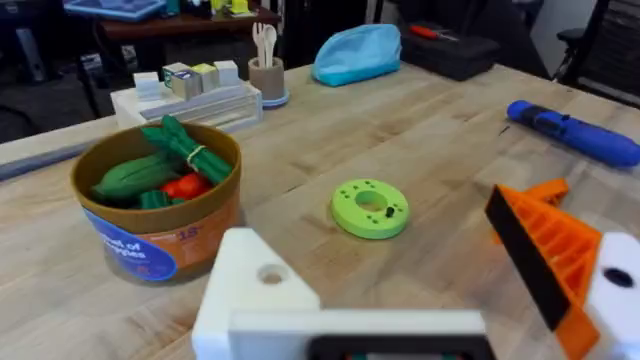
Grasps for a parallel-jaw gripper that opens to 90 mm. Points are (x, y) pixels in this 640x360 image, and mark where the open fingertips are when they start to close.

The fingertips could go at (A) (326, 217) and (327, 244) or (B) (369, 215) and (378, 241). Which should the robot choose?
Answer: B

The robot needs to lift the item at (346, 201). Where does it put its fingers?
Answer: [[368, 208], [372, 249]]

